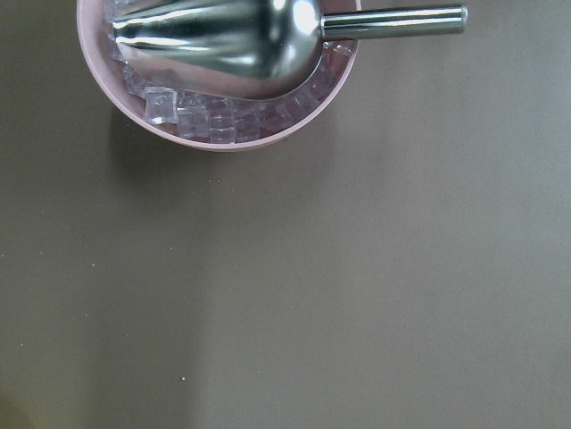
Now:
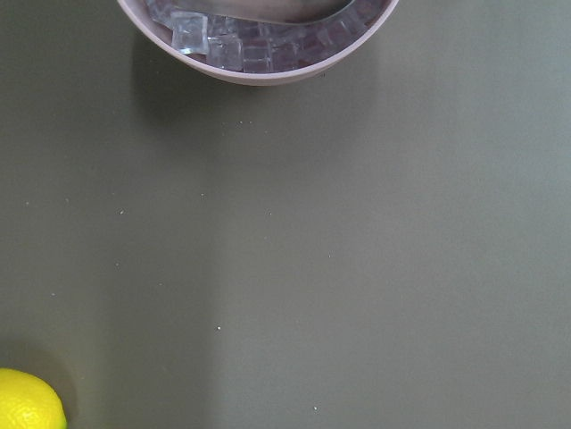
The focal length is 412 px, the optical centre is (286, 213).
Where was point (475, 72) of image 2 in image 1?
[423, 138]
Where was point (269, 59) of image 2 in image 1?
[233, 128]
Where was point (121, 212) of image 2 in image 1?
[93, 264]
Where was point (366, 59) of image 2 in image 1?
[324, 126]
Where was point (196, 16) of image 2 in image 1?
[167, 91]
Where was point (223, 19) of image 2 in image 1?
[192, 93]
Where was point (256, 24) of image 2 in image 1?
[221, 98]
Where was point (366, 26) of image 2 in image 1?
[318, 101]
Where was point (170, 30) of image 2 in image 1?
[145, 101]
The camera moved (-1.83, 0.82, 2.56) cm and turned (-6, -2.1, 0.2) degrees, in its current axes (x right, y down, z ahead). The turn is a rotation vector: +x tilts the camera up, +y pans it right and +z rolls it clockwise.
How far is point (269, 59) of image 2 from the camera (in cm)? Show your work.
In image 1: (233, 128)
Lens distortion: small
Corrected for the turn = (233, 128) rotated by (6, 2.1, -0.2) degrees = (247, 82)
Disparity in y = 82 − 59 = 23 px
Pixels from centre = 82 − 213 = -131 px
Depth = (focal length × move down − pixels from centre × move ahead) ÷ disparity = (412 × 0.82 − (-131) × 2.56) ÷ 23 = (337.84 − (-335.36)) ÷ 23 = 673.2 ÷ 23 = 29.3 cm
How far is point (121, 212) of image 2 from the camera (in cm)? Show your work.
In image 1: (93, 264)
Lens distortion: small
Corrected for the turn = (93, 264) rotated by (6, 2.1, -0.2) degrees = (113, 221)
Disparity in y = 221 − 212 = 9 px, too small to triangulate
Depth ≈ 34.4 cm
